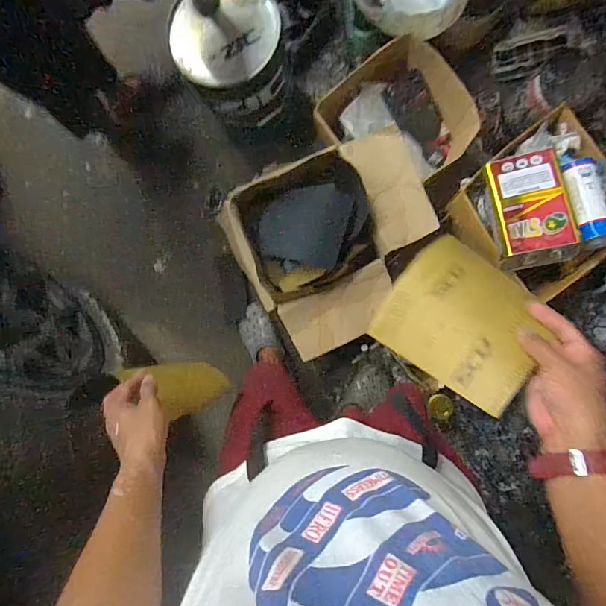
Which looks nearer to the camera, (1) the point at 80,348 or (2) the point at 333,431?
(2) the point at 333,431

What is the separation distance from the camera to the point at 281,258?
1.36m

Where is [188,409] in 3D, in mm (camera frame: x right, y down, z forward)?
(-163, 152, 621)

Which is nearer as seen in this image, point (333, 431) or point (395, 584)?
point (395, 584)

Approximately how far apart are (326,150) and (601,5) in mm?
770

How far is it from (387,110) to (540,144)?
1.456ft

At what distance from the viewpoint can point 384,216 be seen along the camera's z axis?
1193 millimetres

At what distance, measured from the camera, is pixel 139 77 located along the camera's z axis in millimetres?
1430

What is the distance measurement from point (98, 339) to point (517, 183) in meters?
1.15

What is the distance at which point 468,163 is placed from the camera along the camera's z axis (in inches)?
55.26

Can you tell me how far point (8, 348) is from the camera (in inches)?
37.72

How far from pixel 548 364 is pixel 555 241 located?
0.63 metres

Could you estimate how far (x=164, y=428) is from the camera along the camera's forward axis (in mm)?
567

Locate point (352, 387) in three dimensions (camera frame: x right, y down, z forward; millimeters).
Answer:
(155, 266, 1364)

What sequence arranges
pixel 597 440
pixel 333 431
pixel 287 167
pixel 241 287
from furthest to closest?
1. pixel 241 287
2. pixel 287 167
3. pixel 333 431
4. pixel 597 440

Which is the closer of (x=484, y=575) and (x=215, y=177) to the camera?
(x=484, y=575)

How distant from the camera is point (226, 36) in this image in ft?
3.58

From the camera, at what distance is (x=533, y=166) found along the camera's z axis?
3.328 feet

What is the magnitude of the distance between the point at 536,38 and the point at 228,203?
99.7 centimetres

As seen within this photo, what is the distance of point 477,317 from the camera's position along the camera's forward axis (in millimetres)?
521

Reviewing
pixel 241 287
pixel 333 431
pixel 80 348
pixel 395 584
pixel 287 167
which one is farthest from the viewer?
pixel 241 287

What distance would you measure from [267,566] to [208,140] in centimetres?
137.2

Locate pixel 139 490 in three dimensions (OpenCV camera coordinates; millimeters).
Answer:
(-182, 208, 484)
